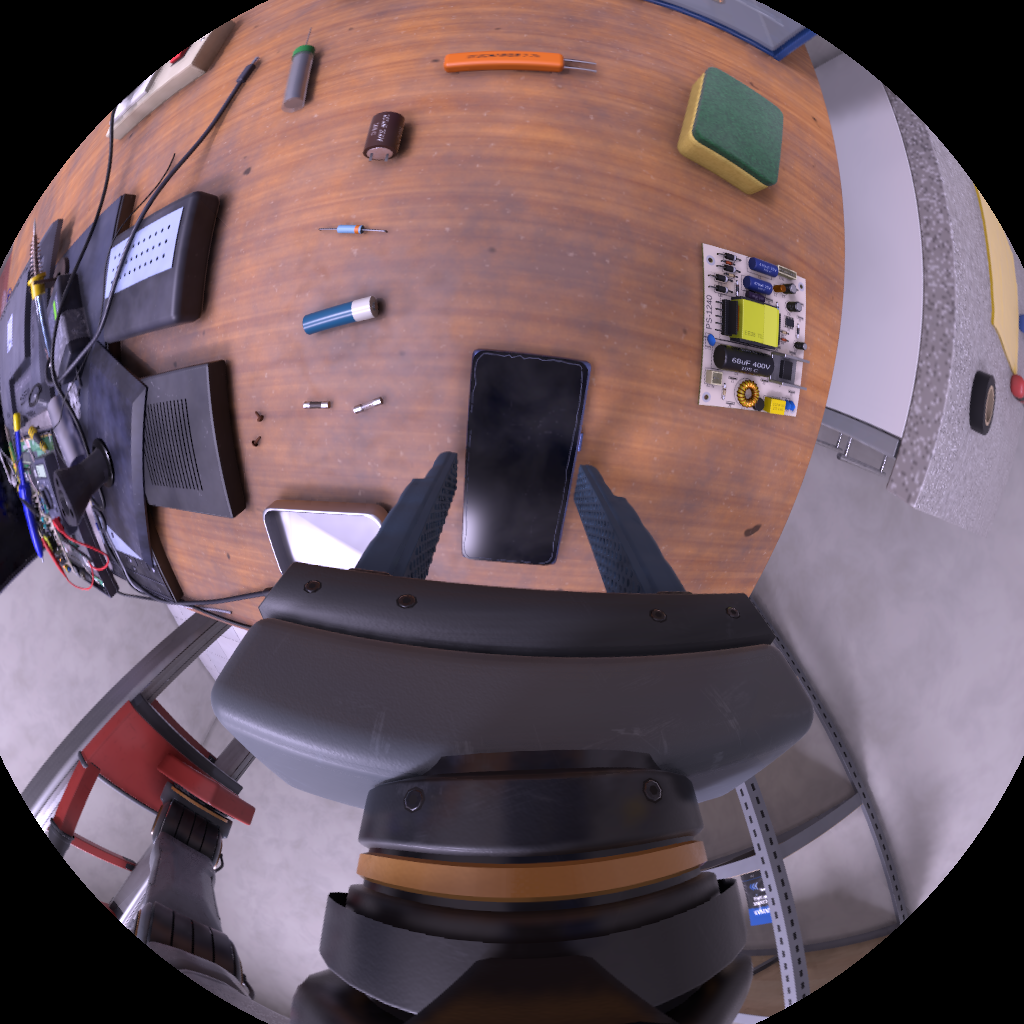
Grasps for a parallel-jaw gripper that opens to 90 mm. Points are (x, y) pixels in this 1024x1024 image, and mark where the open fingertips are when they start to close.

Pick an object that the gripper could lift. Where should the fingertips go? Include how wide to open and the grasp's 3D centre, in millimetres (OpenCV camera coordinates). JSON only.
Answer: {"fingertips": [[357, 147], [419, 140]], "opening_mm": 43, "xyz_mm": [-78, -232, 113]}

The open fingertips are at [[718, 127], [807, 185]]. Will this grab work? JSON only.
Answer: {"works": false, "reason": "finger_hits_object"}

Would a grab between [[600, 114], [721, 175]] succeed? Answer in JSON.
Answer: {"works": false, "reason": "finger_hits_object"}

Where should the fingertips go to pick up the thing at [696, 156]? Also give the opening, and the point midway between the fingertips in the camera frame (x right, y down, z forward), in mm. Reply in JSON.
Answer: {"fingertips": [[671, 108], [768, 191]], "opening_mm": 89, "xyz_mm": [144, -248, 102]}

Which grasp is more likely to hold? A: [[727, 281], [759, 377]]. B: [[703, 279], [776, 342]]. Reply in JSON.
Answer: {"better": "B", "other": "blocked"}

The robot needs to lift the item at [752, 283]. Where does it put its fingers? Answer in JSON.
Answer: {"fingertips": [[696, 303], [782, 309]]}

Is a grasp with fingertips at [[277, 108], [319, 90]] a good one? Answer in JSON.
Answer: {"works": true}

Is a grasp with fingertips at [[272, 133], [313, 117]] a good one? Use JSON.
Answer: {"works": false, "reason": "misses"}

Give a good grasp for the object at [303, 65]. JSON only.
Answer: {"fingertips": [[276, 89], [334, 64]]}

